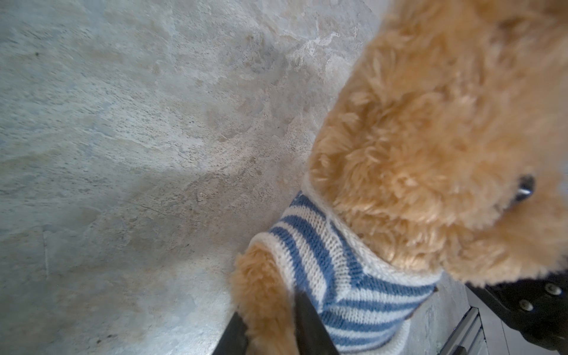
Move the jaws to point at the striped shirt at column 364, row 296: how far each way?
Shift it 4.4cm to the right and 0.2cm up.
